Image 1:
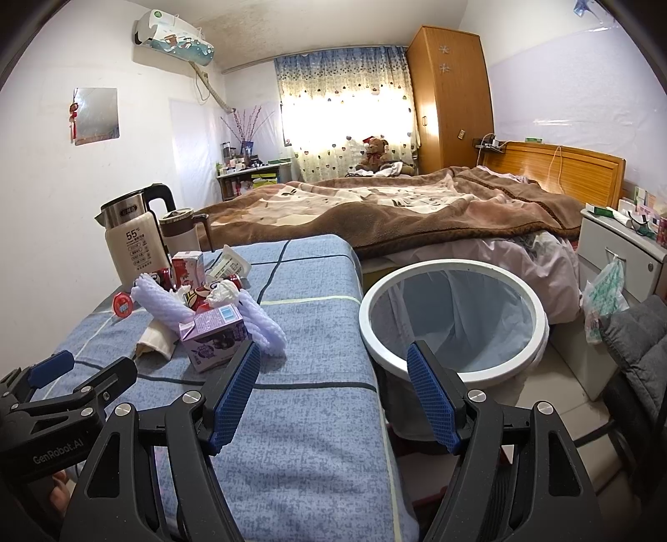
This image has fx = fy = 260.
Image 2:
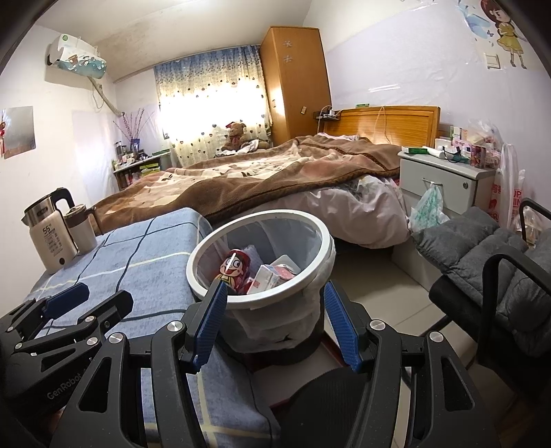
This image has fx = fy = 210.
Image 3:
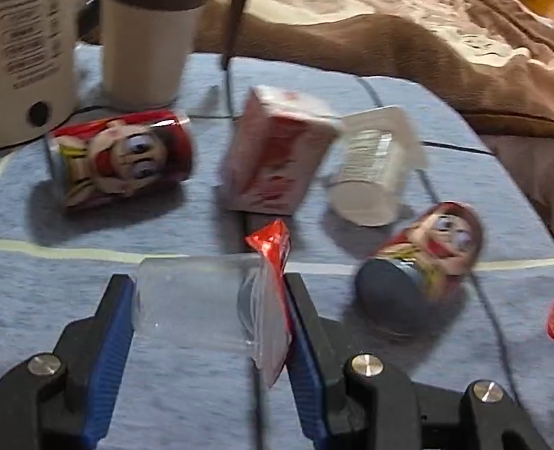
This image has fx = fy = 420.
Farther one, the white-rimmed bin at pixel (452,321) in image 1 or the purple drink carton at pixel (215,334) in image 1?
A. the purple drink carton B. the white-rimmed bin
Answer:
B
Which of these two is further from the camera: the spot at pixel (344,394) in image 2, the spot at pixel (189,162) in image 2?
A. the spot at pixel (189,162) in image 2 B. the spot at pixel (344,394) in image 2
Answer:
A
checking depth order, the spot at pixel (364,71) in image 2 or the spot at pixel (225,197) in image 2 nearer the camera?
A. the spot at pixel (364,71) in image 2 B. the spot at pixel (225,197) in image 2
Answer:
B
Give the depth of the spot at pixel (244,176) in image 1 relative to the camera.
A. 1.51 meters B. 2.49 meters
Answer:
B
